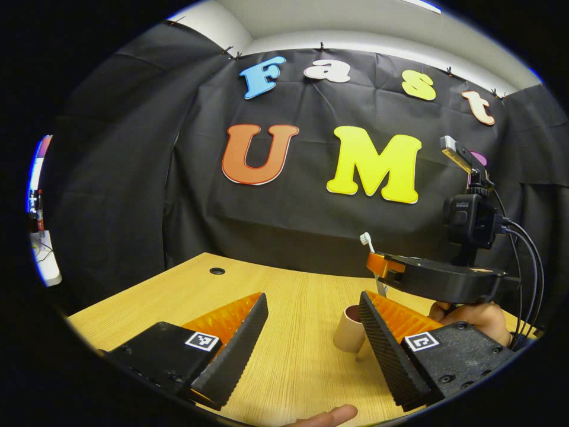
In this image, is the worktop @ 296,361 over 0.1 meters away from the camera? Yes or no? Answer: Yes.
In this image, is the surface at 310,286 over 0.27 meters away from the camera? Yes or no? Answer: Yes.
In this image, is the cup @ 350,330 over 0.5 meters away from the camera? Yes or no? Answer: No.
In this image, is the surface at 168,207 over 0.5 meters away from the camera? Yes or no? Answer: Yes.
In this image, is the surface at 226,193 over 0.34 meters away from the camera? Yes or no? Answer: Yes.
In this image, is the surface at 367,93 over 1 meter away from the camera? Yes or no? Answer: No.
